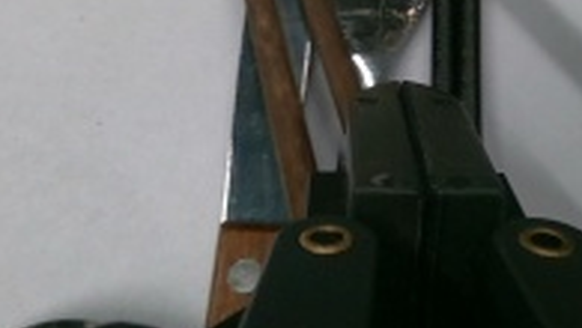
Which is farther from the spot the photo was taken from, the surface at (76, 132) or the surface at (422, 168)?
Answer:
surface at (76, 132)
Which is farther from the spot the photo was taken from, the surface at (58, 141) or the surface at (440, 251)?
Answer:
surface at (58, 141)
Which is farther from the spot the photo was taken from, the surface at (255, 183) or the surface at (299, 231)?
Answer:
surface at (255, 183)
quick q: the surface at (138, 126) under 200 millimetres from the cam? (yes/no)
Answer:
Yes.
